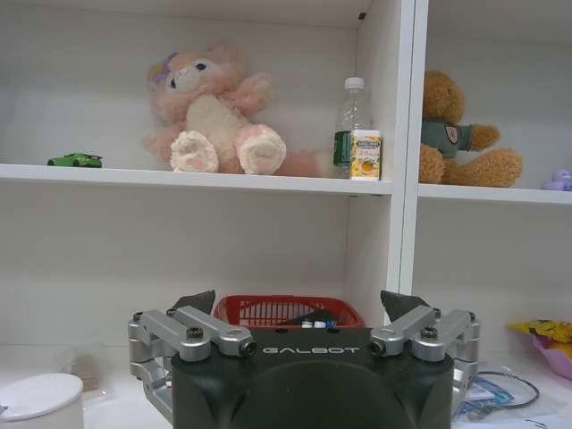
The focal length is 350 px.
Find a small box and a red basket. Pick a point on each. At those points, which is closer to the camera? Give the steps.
Small box: pixel (366, 140), depth ≈ 52.9 cm
Red basket: pixel (245, 310), depth ≈ 71.4 cm
Comparison: 52.9 < 71.4
Answer: small box
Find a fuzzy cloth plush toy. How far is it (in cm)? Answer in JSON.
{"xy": [497, 169], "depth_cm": 53.5}
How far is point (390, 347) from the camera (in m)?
0.124
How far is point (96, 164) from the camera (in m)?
0.515
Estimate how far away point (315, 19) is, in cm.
67.7
